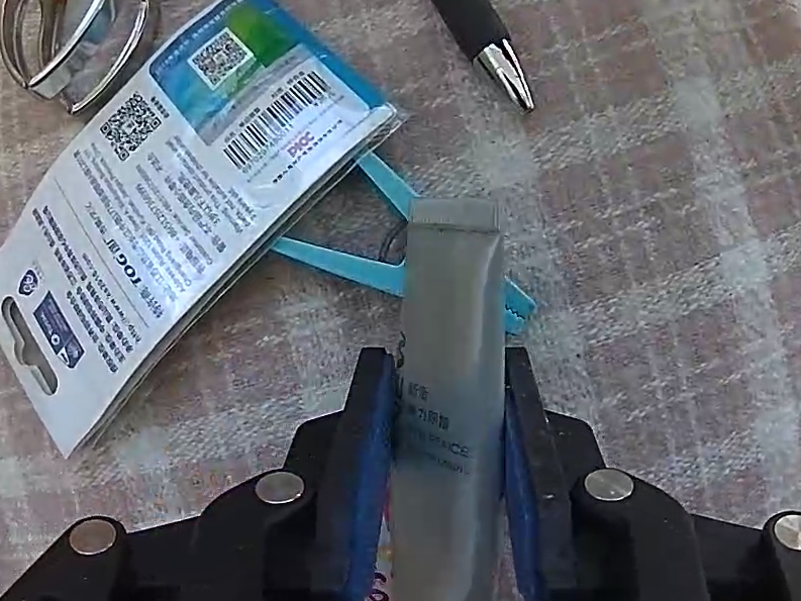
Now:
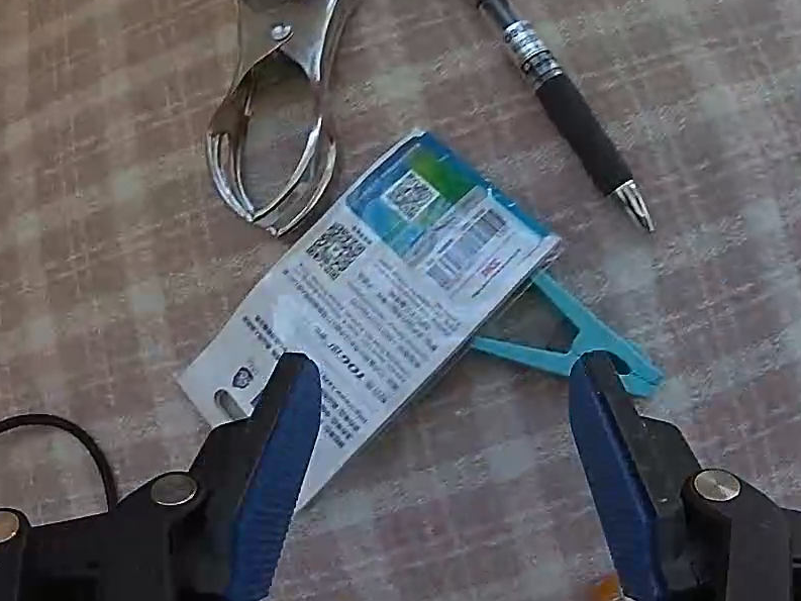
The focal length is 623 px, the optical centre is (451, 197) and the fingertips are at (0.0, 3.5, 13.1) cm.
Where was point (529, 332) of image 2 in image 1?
[359, 238]
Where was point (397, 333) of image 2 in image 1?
[182, 228]
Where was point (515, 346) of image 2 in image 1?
[340, 255]
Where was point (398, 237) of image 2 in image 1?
[197, 108]
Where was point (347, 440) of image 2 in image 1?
[120, 364]
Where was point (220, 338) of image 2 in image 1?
[12, 237]
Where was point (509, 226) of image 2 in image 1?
[332, 93]
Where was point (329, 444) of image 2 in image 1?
[102, 368]
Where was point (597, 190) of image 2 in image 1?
[462, 55]
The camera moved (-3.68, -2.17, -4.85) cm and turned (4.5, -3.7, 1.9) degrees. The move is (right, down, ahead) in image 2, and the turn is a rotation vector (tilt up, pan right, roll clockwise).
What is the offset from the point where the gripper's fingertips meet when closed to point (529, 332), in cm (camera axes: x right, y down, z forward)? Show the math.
In image 1: (359, 238)
Lens distortion: small
Corrected for the turn = (359, 238) rotated by (-4.5, 3.7, -1.9) degrees = (401, 289)
Parallax in x = 401 - 529 = -128 px
Pixels from centre = 401 - 451 = -50 px
Depth = (focal length × move right - pixels from centre × move ahead) / parallax = (623 × (-3.68) - (-50) × (-4.85)) / (-128) = (-2292.64 - 242.5) / (-128) = -2535.14 / (-128) = 19.8 cm
Right of the camera = (x - centre x) × depth / focal length = (529 - 451) × 19.8 / 623 = 2.5 cm
Down from the camera = (y - centre y) × depth / focal length = (332 - 197) × 19.8 / 623 = 4.3 cm
Offset = (right, down, depth) - fingertips = (2.5, 4.3, 19.8) - (0.0, 3.5, 13.1) = (2.5, 0.8, 6.7) cm
Between the fingers? no
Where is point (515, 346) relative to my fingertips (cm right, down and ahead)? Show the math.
In image 1: (340, 255)
Lens distortion: small
Corrected for the turn = (340, 255) rotated by (-4.5, 3.7, -1.9) degrees = (383, 307)
Parallax in x = 383 - 515 = -132 px
Pixels from centre = 383 - 451 = -68 px
Depth = (focal length × move right - pixels from centre × move ahead) / parallax = (623 × (-3.68) - (-68) × (-4.85)) / (-132) = (-2292.64 - 329.8) / (-132) = -2622.44 / (-132) = 19.9 cm
Right of the camera ≈ 2.1 cm
Down from the camera ≈ 4.9 cm
Offset = (right, down, depth) - fingertips = (2.1, 4.9, 19.9) - (0.0, 3.5, 13.1) = (2.1, 1.4, 6.8) cm
Between the fingers? no
